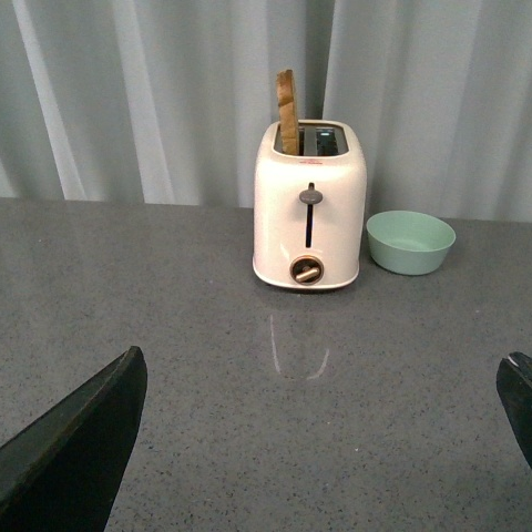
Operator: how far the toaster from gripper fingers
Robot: Distance from the fingertips to the toaster: 37.2 centimeters.
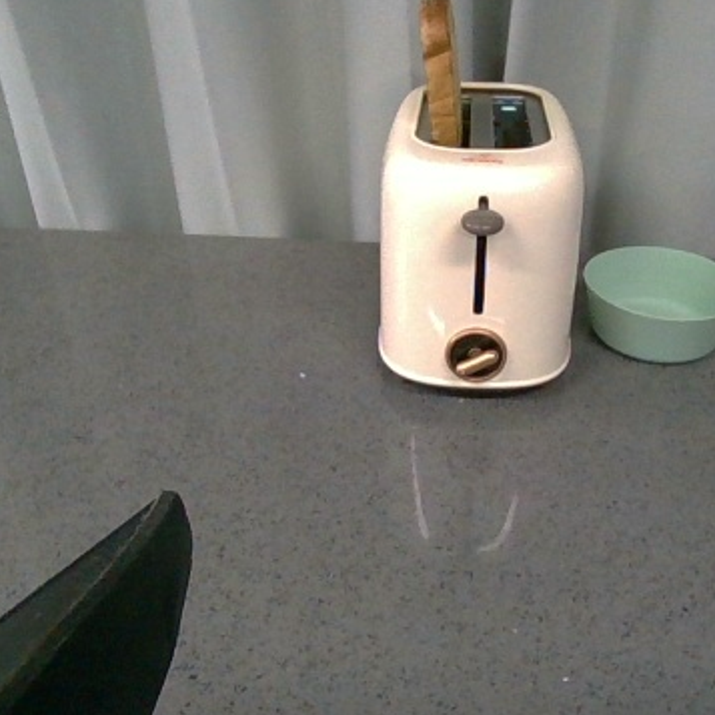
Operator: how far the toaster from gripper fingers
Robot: Distance from the fingertips to the toaster: 37.1 centimeters.
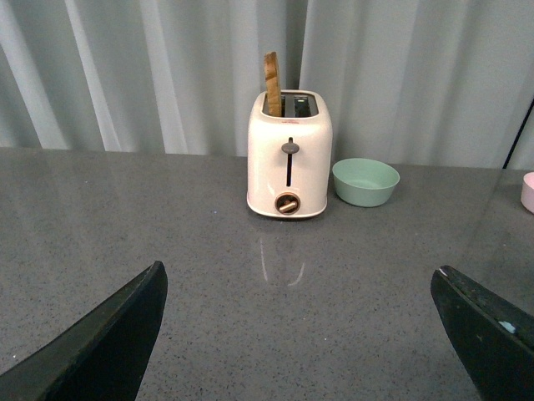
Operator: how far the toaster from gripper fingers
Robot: Distance from the fingertips to the toaster: 36.9 centimeters.
